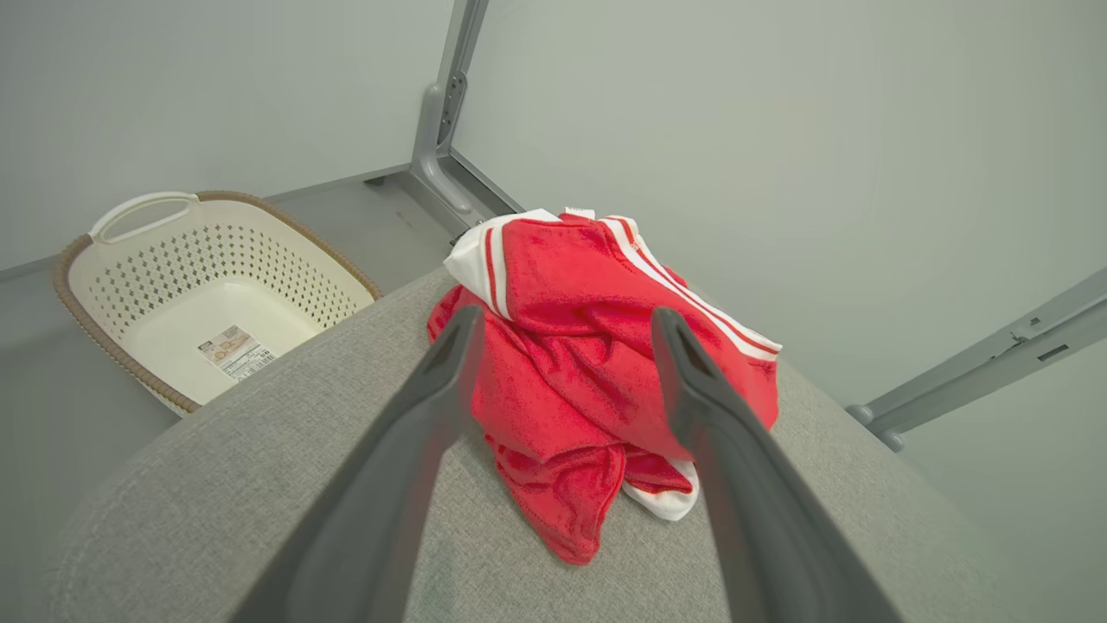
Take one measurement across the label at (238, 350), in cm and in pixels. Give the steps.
Actual size: about 5.6 cm
Opposite edges: (222, 370), (251, 336)
Size in pixels = sqrt((251 - 222)^2 + (370 - 336)^2) = 45 px
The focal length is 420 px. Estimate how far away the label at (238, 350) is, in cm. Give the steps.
Distance from the camera = focal length * actual size / size in pixels = 420 * 5.6 / 45 = 52.3 cm
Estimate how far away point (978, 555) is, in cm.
36.1
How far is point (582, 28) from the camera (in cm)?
68.6
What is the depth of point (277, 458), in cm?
21.4
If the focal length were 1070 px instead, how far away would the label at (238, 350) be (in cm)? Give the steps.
Distance from the camera = focal length * actual size / size in pixels = 1070 * 5.6 / 45 = 133.2 cm
